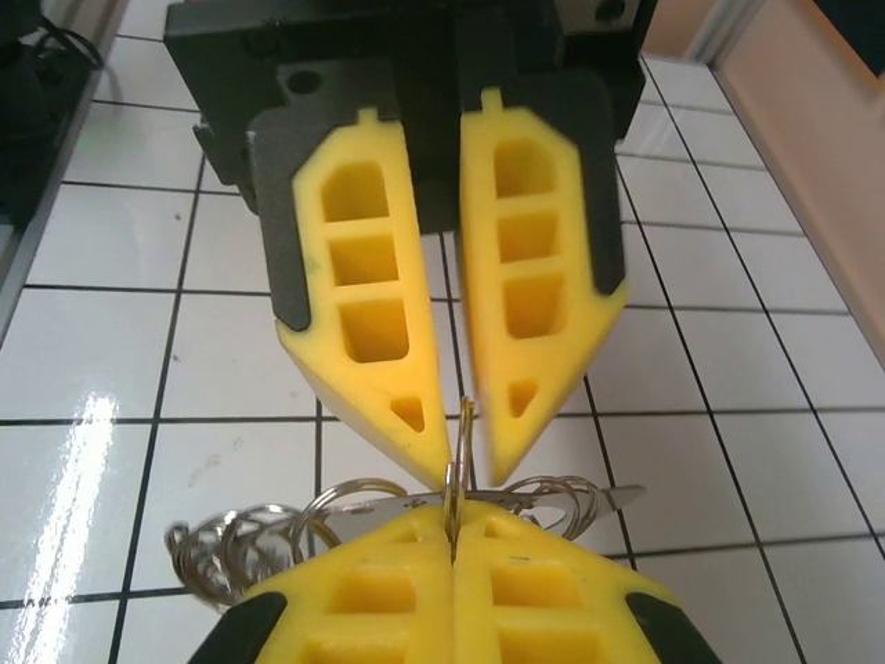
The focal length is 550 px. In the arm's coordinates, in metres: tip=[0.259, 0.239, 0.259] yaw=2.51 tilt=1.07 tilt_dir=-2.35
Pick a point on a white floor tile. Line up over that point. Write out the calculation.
White floor tile: pixel (78, 349)
Spot straight below the gripper: (342, 652)
Gap right in the image ≈ -0.185 m
Gap up in the image ≈ 0.170 m
Image right, in the arm's axes = (cos(yaw), sin(yaw)) = (cos(2.51), sin(2.51)) = (-0.807, 0.590)
Image up, in the arm's axes = (-sin(yaw), cos(yaw)) = (-0.590, -0.807)
Move = gap right · image right + gap up · image up = -0.185 · (-0.807, 0.590) + 0.170 · (-0.590, -0.807) = (0.049, -0.246) m
New position = tip + move = (0.259, 0.239) + (0.049, -0.246) = (0.308, -0.007) m
Length of the move = √(0.049² + (-0.246)²) = 0.251 m
Lined up to begin with (within 0.02 m)? 0.251 ≥ 0.02, so no
